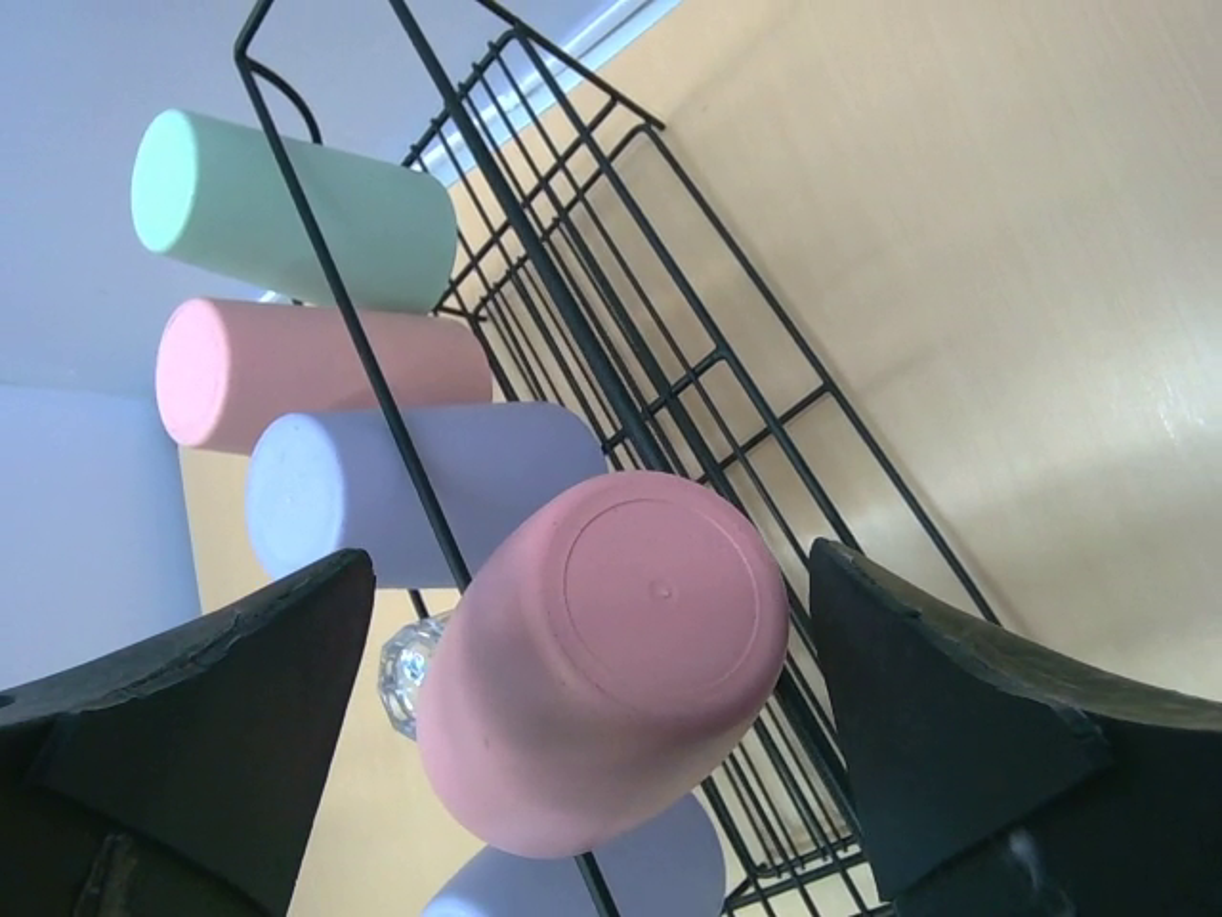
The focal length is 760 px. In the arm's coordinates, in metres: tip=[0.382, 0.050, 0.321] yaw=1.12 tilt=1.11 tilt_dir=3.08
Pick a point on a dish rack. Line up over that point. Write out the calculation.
Dish rack: at (634, 335)
Going straight down, the gripper lands at: (588, 561)
Error right in the picture ~ -0.186 m (measured parallel to the ground, though from here the point appears right of the landing spot)
Error up in the picture ~ 0.138 m
Picture right, in the arm's axes = (cos(yaw), sin(yaw)) = (cos(1.12), sin(1.12)) = (0.436, 0.900)
Picture up, in the arm's axes = (-sin(yaw), cos(yaw)) = (-0.900, 0.436)
Move = error right * picture right + error up * picture up = -0.186 * (0.436, 0.900) + 0.138 * (-0.900, 0.436) = (-0.205, -0.107) m
Target = tip + move = (0.382, 0.050) + (-0.205, -0.107) = (0.177, -0.057) m
Length of the move = sqrt((-0.205)**2 + (-0.107)**2) = 0.231 m
Lined up already (within 0.02 m)? 0.231 >= 0.02, so no
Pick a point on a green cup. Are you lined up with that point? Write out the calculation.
Green cup: at (210, 195)
Going straight down, the gripper lands at: (588, 561)
Error right in the picture ~ -0.206 m
Error up in the picture ~ 0.144 m
Picture right, in the arm's axes = (cos(yaw), sin(yaw)) = (cos(1.12), sin(1.12)) = (0.436, 0.900)
Picture up, in the arm's axes = (-sin(yaw), cos(yaw)) = (-0.900, 0.436)
Move = error right * picture right + error up * picture up = -0.206 * (0.436, 0.900) + 0.144 * (-0.900, 0.436) = (-0.219, -0.123) m
Target = tip + move = (0.382, 0.050) + (-0.219, -0.123) = (0.163, -0.073) m
Length of the move = sqrt((-0.219)**2 + (-0.123)**2) = 0.251 m
Lined up (within 0.02 m)? 0.251 >= 0.02, so no
